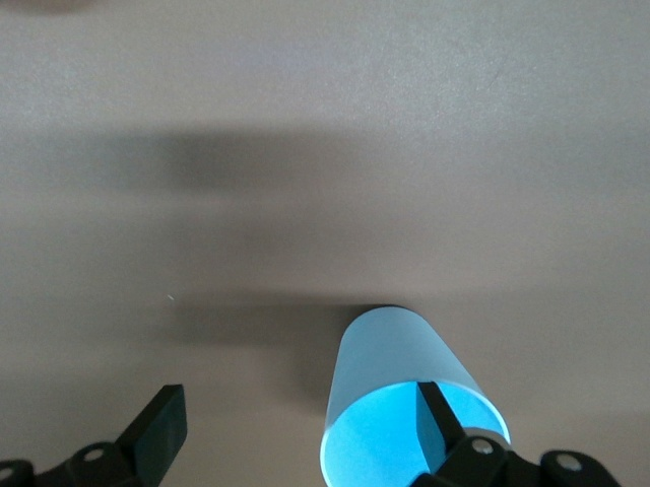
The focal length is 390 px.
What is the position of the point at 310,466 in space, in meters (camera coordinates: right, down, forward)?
(-0.011, 0.147, 0.260)

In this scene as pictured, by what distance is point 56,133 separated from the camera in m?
0.196

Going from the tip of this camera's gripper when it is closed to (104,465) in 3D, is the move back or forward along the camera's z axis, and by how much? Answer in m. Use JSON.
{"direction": "back", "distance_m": 0.065}

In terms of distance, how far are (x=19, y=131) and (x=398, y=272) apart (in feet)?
0.684

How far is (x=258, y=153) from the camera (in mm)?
198

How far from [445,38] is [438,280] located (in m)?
0.122

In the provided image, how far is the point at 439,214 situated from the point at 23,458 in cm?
30.9

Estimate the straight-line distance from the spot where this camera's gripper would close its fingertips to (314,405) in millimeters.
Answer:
90

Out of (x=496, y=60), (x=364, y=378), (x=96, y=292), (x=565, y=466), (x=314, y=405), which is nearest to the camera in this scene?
(x=565, y=466)

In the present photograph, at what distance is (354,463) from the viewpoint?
17.5 cm

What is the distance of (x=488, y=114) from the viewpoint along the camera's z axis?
19.1 centimetres

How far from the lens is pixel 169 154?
7.83 inches

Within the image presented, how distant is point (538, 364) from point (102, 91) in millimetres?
282

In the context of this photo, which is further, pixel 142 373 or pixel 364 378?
pixel 142 373

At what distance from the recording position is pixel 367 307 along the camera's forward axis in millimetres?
224

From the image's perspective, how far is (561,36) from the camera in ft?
0.592

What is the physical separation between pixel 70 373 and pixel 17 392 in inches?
1.51

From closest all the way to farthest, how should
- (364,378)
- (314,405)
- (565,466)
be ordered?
(565,466)
(364,378)
(314,405)

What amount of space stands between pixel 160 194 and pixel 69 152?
5.0 centimetres

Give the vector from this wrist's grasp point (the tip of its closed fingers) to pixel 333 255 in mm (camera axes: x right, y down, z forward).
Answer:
(14, -54, 51)

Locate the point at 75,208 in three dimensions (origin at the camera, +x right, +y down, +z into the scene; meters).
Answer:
(-0.134, -0.020, 0.208)

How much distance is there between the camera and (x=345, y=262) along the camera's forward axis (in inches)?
8.48

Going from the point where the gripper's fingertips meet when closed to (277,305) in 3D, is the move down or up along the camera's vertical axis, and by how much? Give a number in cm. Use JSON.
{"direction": "up", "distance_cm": 2.5}

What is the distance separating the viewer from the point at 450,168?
20.0 centimetres

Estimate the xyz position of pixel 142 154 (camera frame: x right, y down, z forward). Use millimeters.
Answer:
(-94, -46, 199)

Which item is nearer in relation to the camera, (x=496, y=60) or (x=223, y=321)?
(x=496, y=60)
